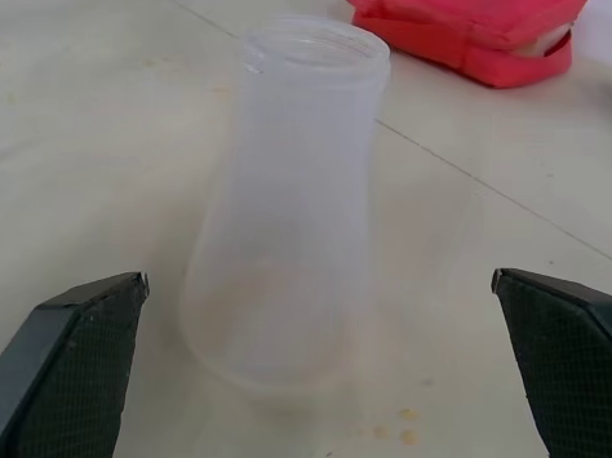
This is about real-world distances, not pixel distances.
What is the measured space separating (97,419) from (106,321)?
0.015 m

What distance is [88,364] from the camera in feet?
0.231

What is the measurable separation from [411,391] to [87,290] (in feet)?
0.514

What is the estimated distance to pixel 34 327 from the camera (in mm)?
69

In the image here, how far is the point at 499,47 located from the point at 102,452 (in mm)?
507

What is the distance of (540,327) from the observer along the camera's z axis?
8.4cm

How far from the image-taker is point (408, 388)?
0.206 meters

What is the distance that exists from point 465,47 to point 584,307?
479mm

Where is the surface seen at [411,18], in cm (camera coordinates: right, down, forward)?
(10.4, -20.8, 51.8)

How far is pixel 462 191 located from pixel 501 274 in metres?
0.253

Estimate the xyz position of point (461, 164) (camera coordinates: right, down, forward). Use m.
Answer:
(0.112, -0.046, 0.373)

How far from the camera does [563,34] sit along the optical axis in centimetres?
57.2

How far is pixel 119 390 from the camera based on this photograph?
0.269 feet

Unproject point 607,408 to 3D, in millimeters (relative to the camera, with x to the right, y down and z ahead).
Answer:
(40, 24, 67)

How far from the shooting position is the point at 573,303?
0.249ft

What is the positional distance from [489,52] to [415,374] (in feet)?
1.270

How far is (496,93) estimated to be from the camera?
51.6 cm

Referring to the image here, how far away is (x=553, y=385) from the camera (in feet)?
0.259
